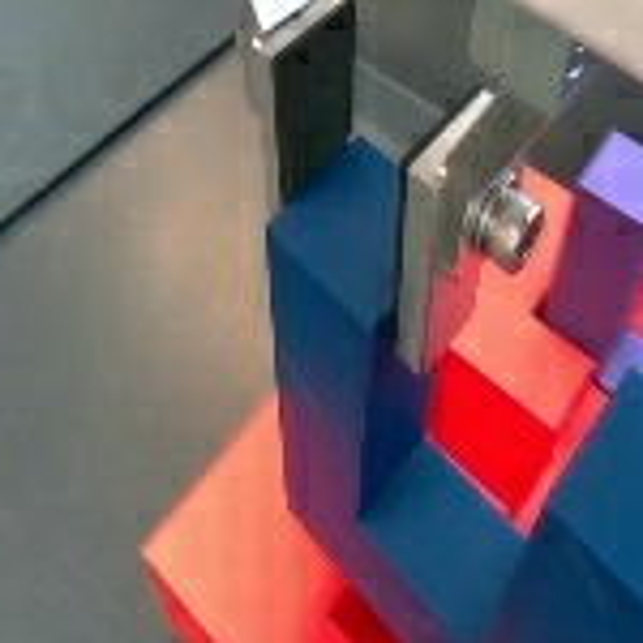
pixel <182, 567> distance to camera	23.3 centimetres
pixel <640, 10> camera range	6.9 centimetres
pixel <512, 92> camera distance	11.2 centimetres
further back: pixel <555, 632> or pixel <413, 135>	Pixel <413, 135>
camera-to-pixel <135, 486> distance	31.2 centimetres
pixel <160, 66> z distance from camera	46.0 centimetres
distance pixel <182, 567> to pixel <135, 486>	8.8 centimetres
